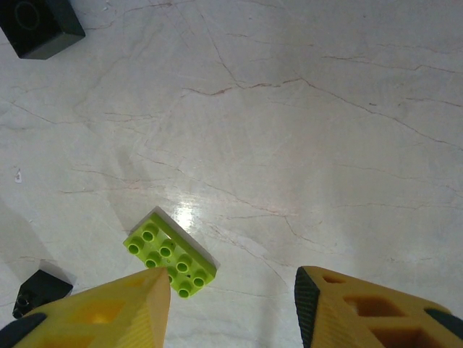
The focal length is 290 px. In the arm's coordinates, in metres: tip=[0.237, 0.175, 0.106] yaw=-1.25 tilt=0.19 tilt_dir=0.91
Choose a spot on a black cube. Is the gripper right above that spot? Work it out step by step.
Black cube: at (39, 28)
Going straight down, the gripper lands at: (246, 184)
Error right in the picture: about -0.105 m
Error up in the picture: about 0.090 m
Picture right, in the arm's axes = (cos(yaw), sin(yaw)) = (cos(-1.25), sin(-1.25)) = (0.315, -0.949)
Picture up, in the arm's axes = (-sin(yaw), cos(yaw)) = (0.949, 0.315)
Move = error right * picture right + error up * picture up = -0.105 * (0.315, -0.949) + 0.090 * (0.949, 0.315) = (0.052, 0.128) m
New position = tip + move = (0.237, 0.175) + (0.052, 0.128) = (0.289, 0.303) m
Length of the move = sqrt(0.052^2 + 0.128^2) = 0.138 m
Lined up (within 0.02 m)? 0.138 >= 0.02, so no
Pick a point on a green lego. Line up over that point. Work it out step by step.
Green lego: at (155, 242)
Going straight down, the gripper lands at: (246, 184)
Error right in the picture: about -0.062 m
Error up in the picture: about -0.041 m
Picture right, in the arm's axes = (cos(yaw), sin(yaw)) = (cos(-1.25), sin(-1.25)) = (0.315, -0.949)
Picture up, in the arm's axes = (-sin(yaw), cos(yaw)) = (0.949, 0.315)
Move = error right * picture right + error up * picture up = -0.062 * (0.315, -0.949) + (-0.041) * (0.949, 0.315) = (-0.058, 0.046) m
New position = tip + move = (0.237, 0.175) + (-0.058, 0.046) = (0.179, 0.221) m
Length of the move = sqrt((-0.058)^2 + 0.046^2) = 0.074 m
Lined up to begin with (within 0.02 m)? 0.074 >= 0.02, so no
